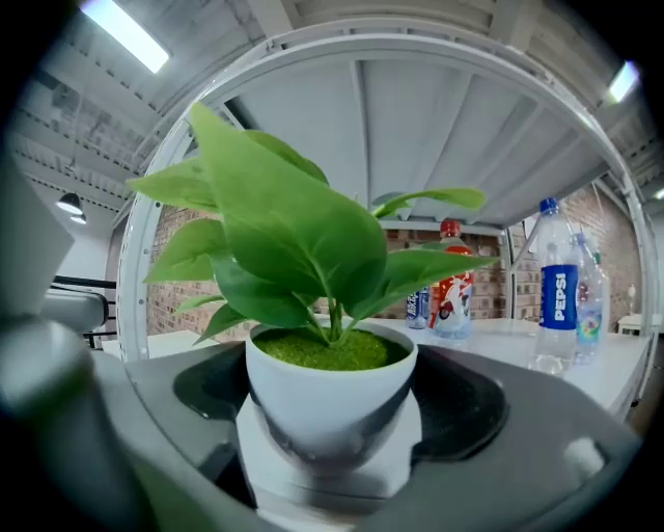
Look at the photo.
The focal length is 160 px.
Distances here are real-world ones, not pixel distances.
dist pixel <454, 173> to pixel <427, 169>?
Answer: 7.8 centimetres
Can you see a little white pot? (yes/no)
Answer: yes
